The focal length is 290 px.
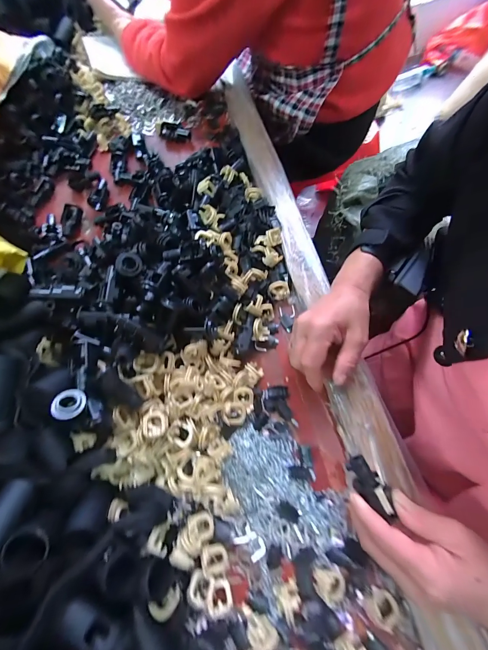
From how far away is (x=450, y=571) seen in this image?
8.11 inches

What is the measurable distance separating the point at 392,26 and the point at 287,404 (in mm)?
591

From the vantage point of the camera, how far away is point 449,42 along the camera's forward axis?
1.344 metres

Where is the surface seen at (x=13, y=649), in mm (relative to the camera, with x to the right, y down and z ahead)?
(-163, 230, 207)

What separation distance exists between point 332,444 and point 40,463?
281mm

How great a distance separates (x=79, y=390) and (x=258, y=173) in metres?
0.388

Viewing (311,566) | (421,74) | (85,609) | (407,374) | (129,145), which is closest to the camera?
(85,609)

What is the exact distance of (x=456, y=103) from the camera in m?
1.192

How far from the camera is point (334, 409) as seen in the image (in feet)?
1.045

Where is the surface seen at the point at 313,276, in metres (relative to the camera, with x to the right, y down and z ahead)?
(0.089, -0.062, 0.370)

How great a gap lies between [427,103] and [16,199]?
1.704m

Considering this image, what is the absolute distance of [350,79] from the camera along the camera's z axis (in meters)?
0.480

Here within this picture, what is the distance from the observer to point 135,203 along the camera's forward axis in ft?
1.478

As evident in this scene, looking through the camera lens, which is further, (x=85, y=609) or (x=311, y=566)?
(x=311, y=566)

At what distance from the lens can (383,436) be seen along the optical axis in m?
0.293

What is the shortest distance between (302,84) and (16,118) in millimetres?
484

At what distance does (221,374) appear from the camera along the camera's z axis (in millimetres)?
329

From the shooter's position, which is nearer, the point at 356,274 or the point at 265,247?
the point at 356,274

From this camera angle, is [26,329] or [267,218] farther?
[267,218]

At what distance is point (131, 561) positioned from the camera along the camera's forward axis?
241 mm

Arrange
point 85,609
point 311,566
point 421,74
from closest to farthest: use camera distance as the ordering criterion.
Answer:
point 85,609
point 311,566
point 421,74

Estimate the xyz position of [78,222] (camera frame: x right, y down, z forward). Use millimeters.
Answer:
(-263, -164, 464)

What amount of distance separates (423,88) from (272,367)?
181.1cm
